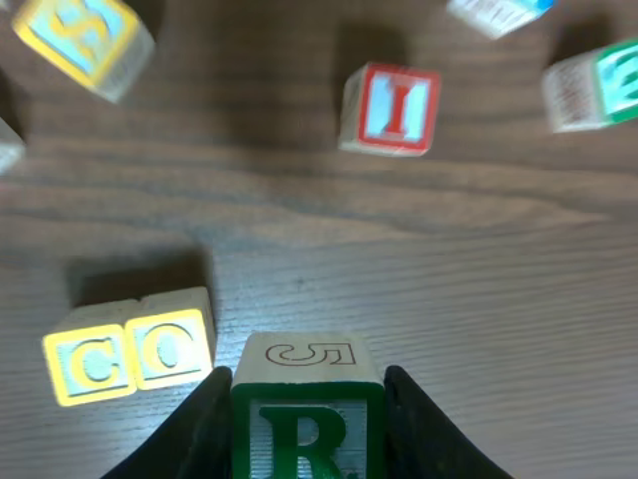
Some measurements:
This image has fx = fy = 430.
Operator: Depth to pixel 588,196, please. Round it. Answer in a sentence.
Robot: The depth is 22 cm.
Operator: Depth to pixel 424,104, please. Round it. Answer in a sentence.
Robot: The depth is 17 cm.
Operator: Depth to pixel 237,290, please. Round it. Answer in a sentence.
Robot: The depth is 20 cm.
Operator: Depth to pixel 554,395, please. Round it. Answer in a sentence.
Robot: The depth is 24 cm.
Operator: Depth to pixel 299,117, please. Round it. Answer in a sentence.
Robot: The depth is 19 cm.
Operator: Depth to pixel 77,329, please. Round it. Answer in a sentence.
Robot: The depth is 16 cm.
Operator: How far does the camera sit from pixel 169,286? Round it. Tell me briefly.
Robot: Estimated at 19 cm.
